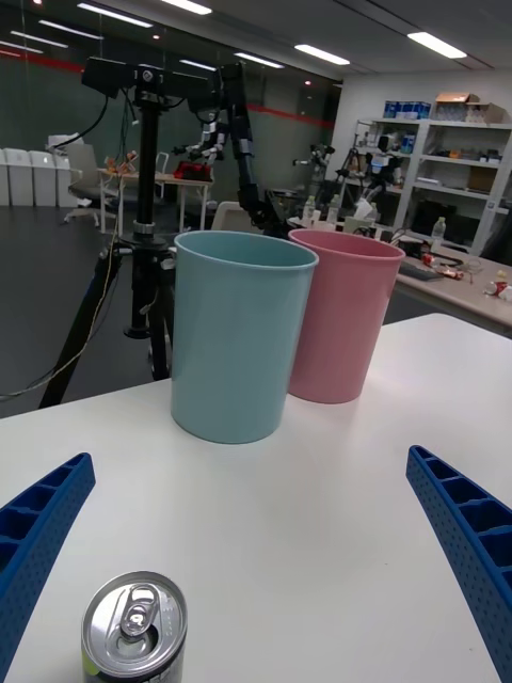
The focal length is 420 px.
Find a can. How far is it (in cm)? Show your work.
Pixel: (136, 639)
Opposite edges: (82, 627), (187, 627)
Apparent span = 187 - 82 = 105 px
Physical span: about 5.2 cm
Depth = focal length * physical span / apparent span = 420 * 5.2 / 105 = 20.8 cm
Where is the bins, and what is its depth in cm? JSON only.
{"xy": [243, 334], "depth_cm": 43.7}
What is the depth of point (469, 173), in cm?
659.4
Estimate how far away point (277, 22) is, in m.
5.765
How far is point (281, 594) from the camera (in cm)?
33.5
